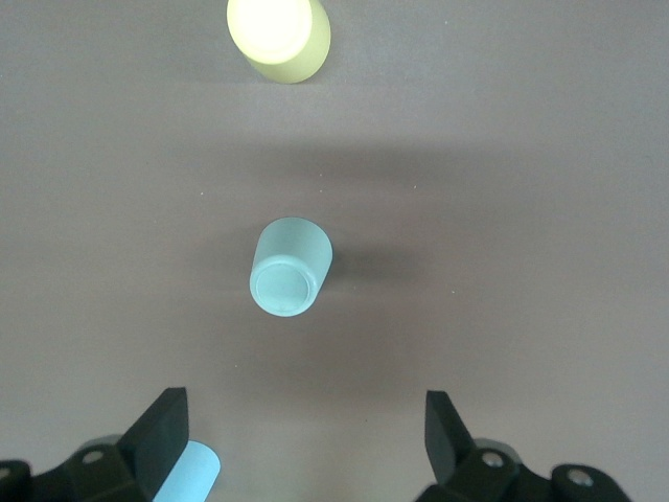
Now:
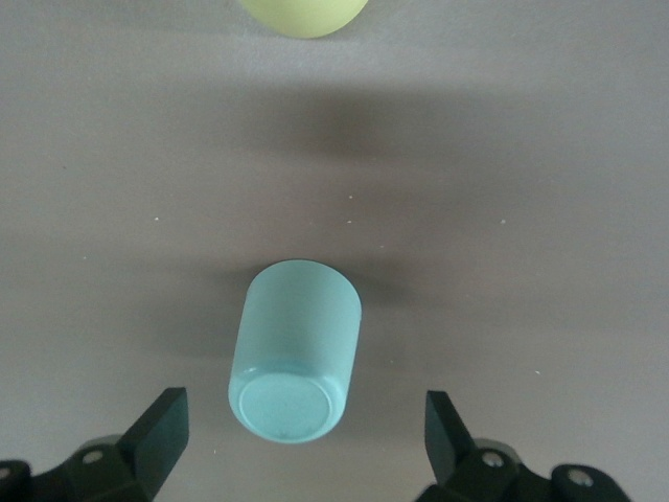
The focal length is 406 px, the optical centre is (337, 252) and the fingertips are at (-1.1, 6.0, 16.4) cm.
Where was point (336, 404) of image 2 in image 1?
[312, 288]
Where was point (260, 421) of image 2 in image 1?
[268, 300]
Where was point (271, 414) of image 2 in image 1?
[274, 294]
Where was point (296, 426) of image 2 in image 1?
[289, 302]
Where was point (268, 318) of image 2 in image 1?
[273, 243]
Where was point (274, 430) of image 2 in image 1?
[275, 305]
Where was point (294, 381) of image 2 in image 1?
[287, 271]
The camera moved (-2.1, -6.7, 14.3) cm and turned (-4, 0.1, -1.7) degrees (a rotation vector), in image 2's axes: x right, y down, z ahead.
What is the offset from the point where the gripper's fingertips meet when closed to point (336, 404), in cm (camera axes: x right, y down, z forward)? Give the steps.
Match in image 1: (312, 288)
Lens distortion: small
Corrected for the turn = (312, 288) rotated by (4, -0.1, 1.7) degrees = (311, 259)
Shift in y = 259 - 404 = -145 px
Pixels from centre = 259 - 252 = 7 px
Depth = (focal length * move down - pixels from centre * move ahead) / shift = (406 * (-6.7) - 7 * 14.3) / (-145) = (-2720.2 - 100.1) / (-145) = -2820.3 / (-145) = 19.5 cm
Right of the camera = (x - centre x) * depth / focal length = (336 - 337) * 19.5 / 406 = 0.0 cm
Down from the camera = (y - centre y) * depth / focal length = (404 - 252) * 19.5 / 406 = 7.3 cm
Offset = (right, down, depth) - fingertips = (0.0, 7.3, 19.5) - (-1.1, 6.0, 16.4) = (1.1, 1.3, 3.1) cm
Would closing now pinch that exact spot? no
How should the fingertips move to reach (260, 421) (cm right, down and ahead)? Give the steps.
Match in image 1: (268, 300)
Lens distortion: small
Corrected for the turn = (268, 300) rotated by (4, -0.1, 1.7) degrees = (267, 269)
Shift in y = 269 - 421 = -152 px
Pixels from centre = 269 - 252 = 17 px
Depth = (focal length * move down - pixels from centre * move ahead) / shift = (406 * (-6.7) - 17 * 14.3) / (-152) = (-2720.2 - 243.1) / (-152) = -2963.3 / (-152) = 19.5 cm
Right of the camera = (x - centre x) * depth / focal length = (260 - 337) * 19.5 / 406 = -3.7 cm
Down from the camera = (y - centre y) * depth / focal length = (421 - 252) * 19.5 / 406 = 8.1 cm
Offset = (right, down, depth) - fingertips = (-3.7, 8.1, 19.5) - (-1.1, 6.0, 16.4) = (-2.6, 2.1, 3.1) cm
Would closing now pinch that exact spot? no
